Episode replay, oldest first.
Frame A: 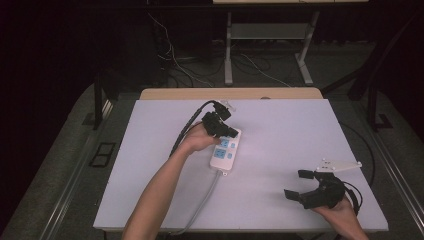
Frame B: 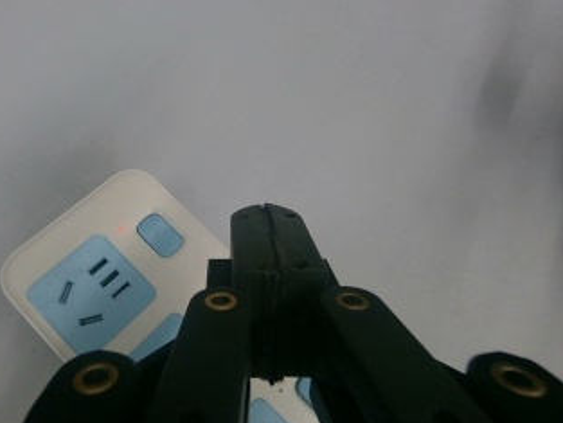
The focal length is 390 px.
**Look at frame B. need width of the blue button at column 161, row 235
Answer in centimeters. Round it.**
1

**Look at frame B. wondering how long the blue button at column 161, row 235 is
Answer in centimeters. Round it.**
2

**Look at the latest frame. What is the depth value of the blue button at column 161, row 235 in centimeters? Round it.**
15

